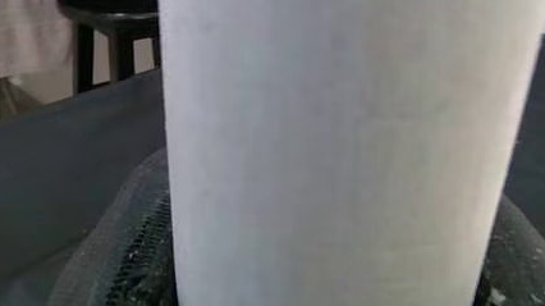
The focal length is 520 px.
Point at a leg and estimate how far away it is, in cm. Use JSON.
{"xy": [352, 50], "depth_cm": 5.3}
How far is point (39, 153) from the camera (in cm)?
34.6
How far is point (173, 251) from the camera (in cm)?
6.4
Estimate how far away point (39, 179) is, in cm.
32.1
